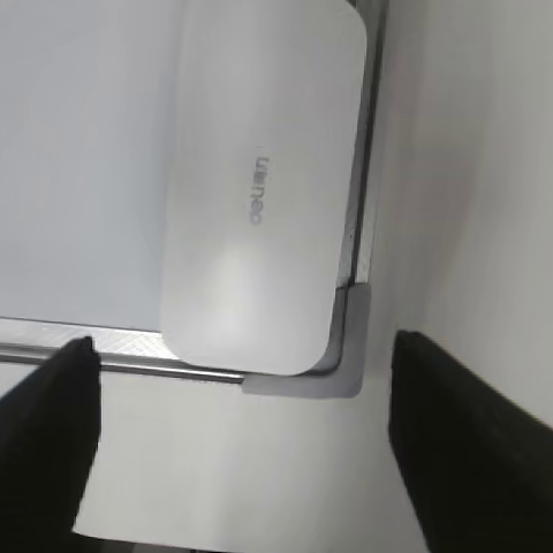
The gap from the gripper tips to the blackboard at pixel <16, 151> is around 15.8 cm.
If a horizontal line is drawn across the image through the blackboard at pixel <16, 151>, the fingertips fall below it.
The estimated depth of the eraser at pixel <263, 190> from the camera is 21.4 cm.
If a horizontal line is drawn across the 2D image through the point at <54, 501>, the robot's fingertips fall above it.
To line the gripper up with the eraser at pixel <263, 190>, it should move 1.0 cm right and 0.7 cm up.
